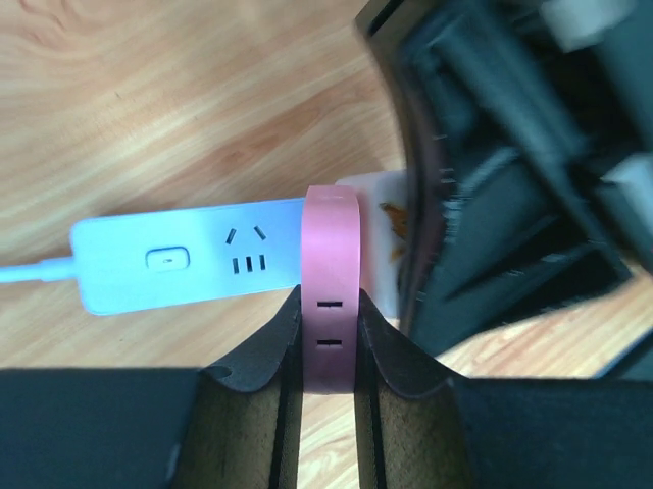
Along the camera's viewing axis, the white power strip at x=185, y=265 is 7.1 inches out.
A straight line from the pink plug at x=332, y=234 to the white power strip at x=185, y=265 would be 3.9 inches long.
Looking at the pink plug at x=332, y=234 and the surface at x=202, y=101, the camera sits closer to the pink plug at x=332, y=234.
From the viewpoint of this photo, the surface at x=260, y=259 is 7.5 inches away.
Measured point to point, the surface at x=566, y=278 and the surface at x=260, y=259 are 5.0 inches apart.
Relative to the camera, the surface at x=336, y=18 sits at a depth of 8.4 inches.
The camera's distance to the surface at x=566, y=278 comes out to 4.7 inches.
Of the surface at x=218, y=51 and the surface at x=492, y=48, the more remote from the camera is the surface at x=218, y=51.
